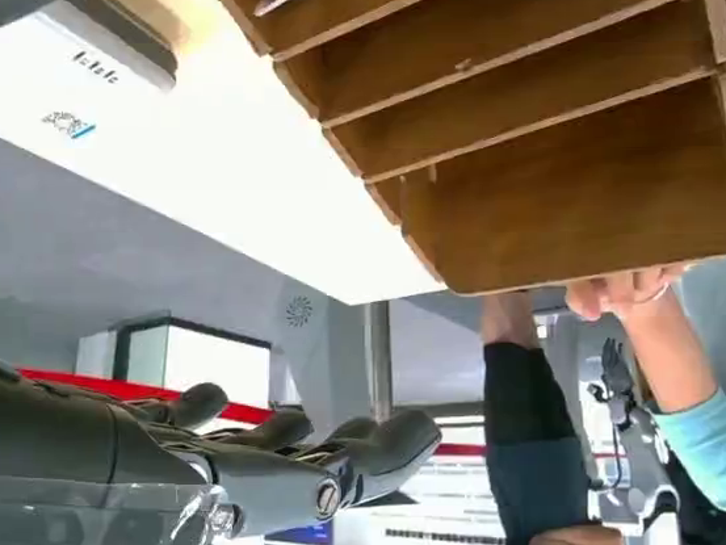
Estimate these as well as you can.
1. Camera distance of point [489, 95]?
Roughly 17.5 cm
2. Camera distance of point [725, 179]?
Roughly 18.7 cm
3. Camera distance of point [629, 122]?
Roughly 20.8 cm
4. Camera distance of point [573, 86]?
Roughly 16.4 cm
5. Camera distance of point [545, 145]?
Roughly 21.9 cm
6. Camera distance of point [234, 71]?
Roughly 29.8 cm
